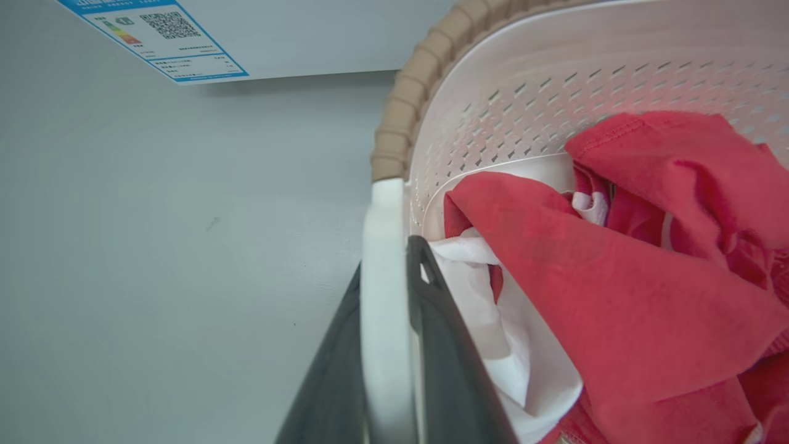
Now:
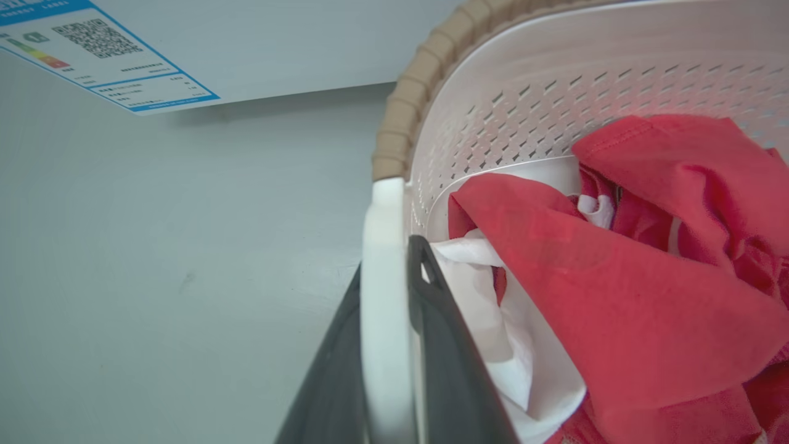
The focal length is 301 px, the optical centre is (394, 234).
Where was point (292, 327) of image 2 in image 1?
[271, 263]
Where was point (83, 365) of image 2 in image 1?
[71, 298]
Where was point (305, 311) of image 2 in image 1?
[283, 249]
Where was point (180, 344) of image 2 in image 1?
[165, 278]
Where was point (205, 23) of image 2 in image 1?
out of view
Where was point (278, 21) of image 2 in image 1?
out of view
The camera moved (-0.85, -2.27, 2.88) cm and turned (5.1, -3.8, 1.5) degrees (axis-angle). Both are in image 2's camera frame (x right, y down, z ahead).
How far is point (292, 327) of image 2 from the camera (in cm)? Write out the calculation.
In image 1: (271, 263)
Lens distortion: small
Without the rotation = (271, 263) rotated by (-5.1, 3.8, -1.5) degrees = (293, 292)
Shift in y = 292 - 327 = -35 px
Pixels from centre = 292 - 234 = 58 px
Depth = (focal length * move down - pixels from centre * move ahead) / shift = (301 * (-2.27) - 58 * 2.88) / (-35) = (-683.27 - 167.04) / (-35) = -850.31 / (-35) = 24.3 cm
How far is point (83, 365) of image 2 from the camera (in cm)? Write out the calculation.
In image 1: (71, 298)
Lens distortion: too large to triangulate
Estimated depth ~ 23.8 cm
